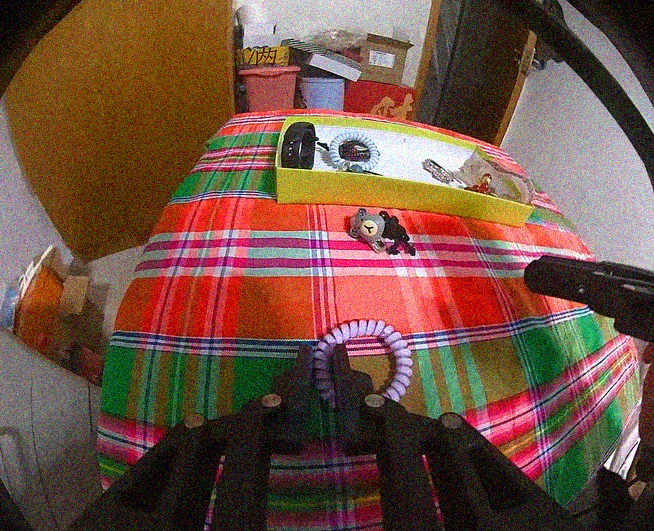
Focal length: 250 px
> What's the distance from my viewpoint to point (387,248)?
17.9 cm
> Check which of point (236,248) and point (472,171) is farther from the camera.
point (472,171)
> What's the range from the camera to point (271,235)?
17.5 cm
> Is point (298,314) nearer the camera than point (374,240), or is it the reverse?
point (298,314)
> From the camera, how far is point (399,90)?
90.0 cm
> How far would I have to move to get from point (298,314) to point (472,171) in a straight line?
26.6 cm
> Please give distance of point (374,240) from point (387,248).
1.3 cm
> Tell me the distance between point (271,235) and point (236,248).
2.7 cm
